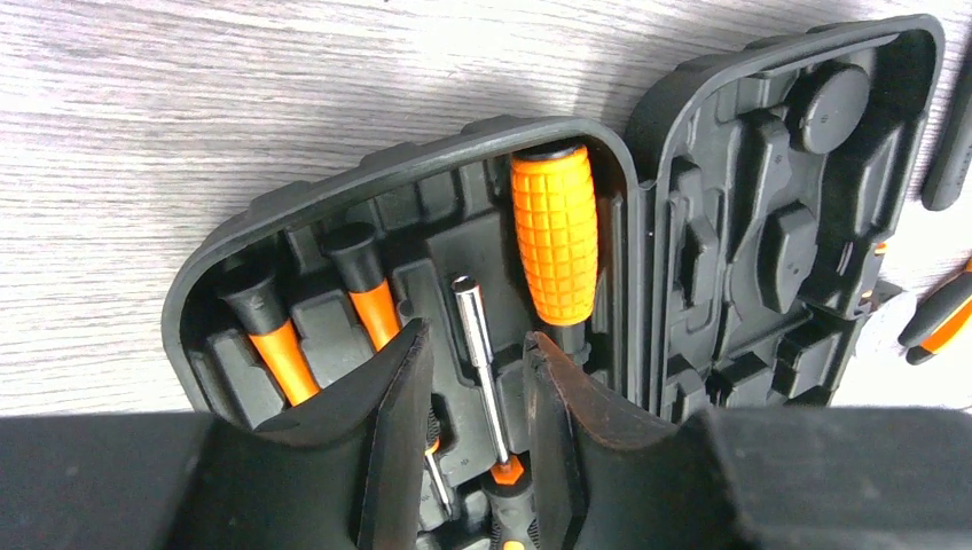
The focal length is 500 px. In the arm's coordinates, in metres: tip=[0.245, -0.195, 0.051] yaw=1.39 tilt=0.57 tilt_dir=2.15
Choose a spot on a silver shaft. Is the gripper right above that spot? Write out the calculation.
Silver shaft: at (468, 304)
Where the gripper would land: (461, 318)
Gap right in the image ≈ 0.002 m
Gap up in the image ≈ 0.005 m
Image right, in the arm's axes = (cos(yaw), sin(yaw)) = (cos(1.39), sin(1.39)) = (0.180, 0.984)
Image up, in the arm's axes = (-sin(yaw), cos(yaw)) = (-0.984, 0.180)
Move = gap right × image right + gap up × image up = 0.002 × (0.180, 0.984) + 0.005 × (-0.984, 0.180) = (-0.005, 0.003) m
Goal = tip + move = (0.245, -0.195) + (-0.005, 0.003) = (0.240, -0.192) m
Distance to move = √((-0.005)² + 0.003²) = 0.006 m
Lined up (within 0.02 m)? 0.006 < 0.02, so yes
